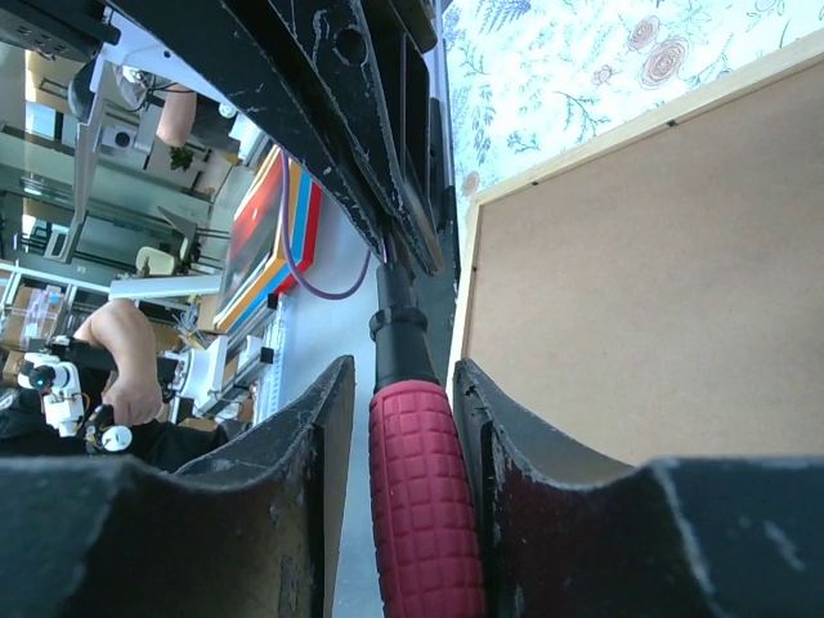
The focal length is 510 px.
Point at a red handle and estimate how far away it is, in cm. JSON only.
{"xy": [430, 572], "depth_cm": 9.1}
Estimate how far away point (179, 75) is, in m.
0.424
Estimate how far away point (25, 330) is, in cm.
296.7
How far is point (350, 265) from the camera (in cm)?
72.1
